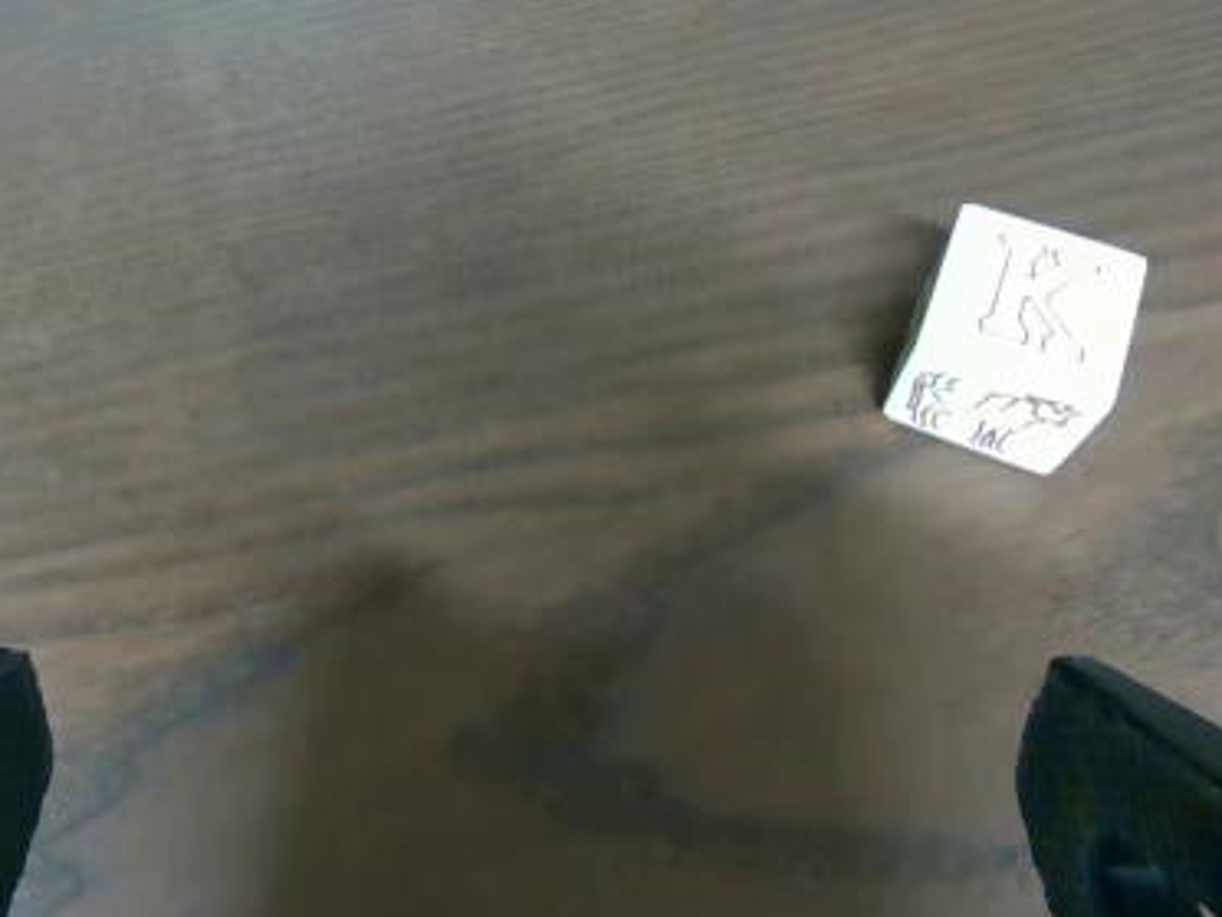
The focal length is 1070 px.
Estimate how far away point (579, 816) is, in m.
0.168
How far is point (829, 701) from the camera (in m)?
0.173
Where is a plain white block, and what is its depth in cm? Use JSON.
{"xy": [1019, 333], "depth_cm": 16.9}
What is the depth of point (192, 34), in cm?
25.6
